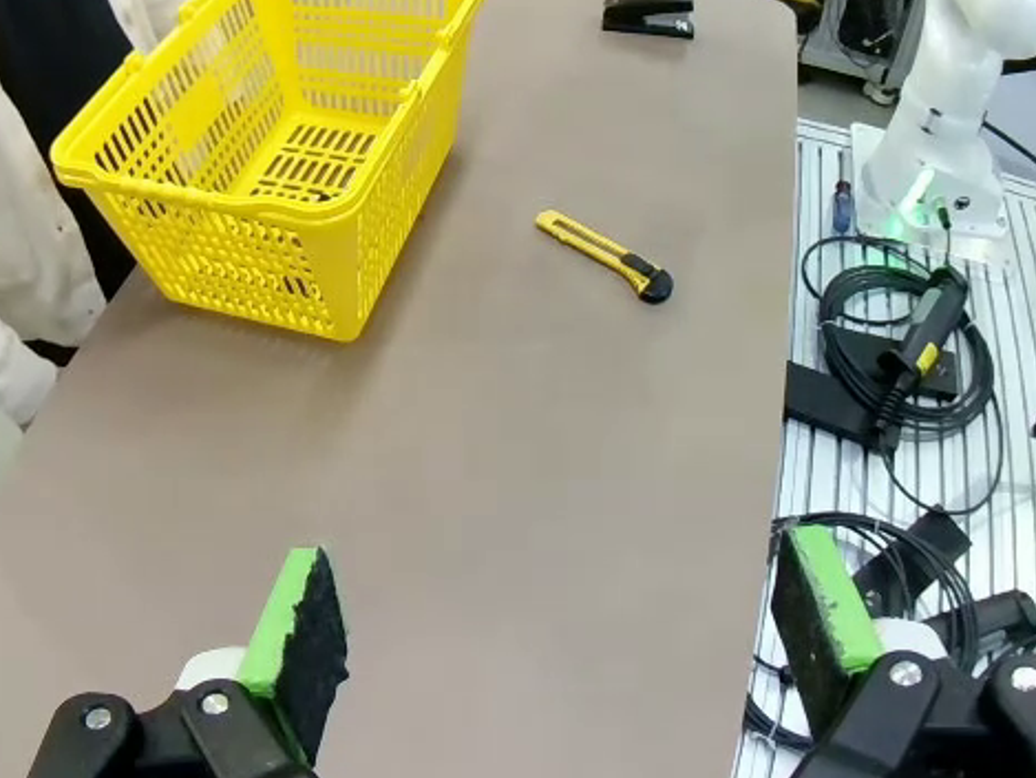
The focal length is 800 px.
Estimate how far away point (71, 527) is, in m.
0.531
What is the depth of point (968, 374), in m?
0.825
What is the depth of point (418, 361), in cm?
64.2
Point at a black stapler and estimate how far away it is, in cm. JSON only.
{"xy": [632, 14], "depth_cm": 95.9}
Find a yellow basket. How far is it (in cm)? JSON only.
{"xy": [263, 153], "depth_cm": 78.2}
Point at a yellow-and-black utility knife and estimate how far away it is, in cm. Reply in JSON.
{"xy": [652, 281], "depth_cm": 69.0}
